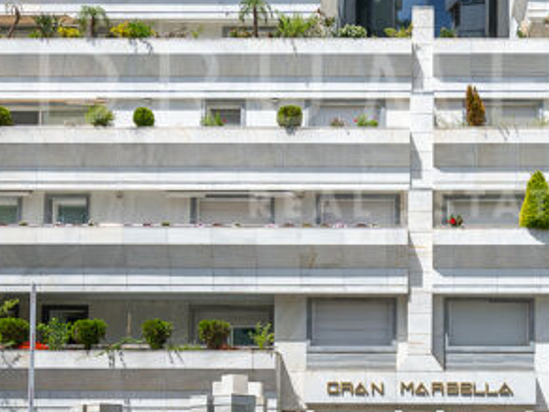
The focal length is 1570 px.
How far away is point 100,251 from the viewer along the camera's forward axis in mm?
49176

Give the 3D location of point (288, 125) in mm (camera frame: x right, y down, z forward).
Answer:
(453, -2575, 50097)

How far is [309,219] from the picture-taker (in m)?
51.0

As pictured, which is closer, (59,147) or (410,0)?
(59,147)

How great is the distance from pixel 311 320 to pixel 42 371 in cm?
837

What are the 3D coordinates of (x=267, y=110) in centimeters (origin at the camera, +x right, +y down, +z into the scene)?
(-21, -321, 5273)

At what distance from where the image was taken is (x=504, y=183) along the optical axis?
4963cm

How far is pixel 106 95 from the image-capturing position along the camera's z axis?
5298 cm

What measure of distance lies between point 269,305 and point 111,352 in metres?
5.93

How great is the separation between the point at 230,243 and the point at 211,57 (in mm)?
7248

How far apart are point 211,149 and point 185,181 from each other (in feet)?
4.39

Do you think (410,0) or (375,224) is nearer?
(375,224)

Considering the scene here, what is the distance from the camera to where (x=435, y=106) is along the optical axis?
171ft

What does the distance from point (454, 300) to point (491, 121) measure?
6.50 metres

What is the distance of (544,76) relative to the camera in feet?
170

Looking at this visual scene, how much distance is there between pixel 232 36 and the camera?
179 ft

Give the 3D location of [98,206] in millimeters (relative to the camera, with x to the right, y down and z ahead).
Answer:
(-5683, -18, 51876)

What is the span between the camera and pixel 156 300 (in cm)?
5147

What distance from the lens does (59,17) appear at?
182ft

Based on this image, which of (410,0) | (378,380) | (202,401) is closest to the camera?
(202,401)

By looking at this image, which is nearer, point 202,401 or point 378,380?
point 202,401

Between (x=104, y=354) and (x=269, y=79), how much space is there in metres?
11.3

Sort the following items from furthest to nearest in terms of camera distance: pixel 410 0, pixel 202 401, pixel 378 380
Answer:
1. pixel 410 0
2. pixel 378 380
3. pixel 202 401
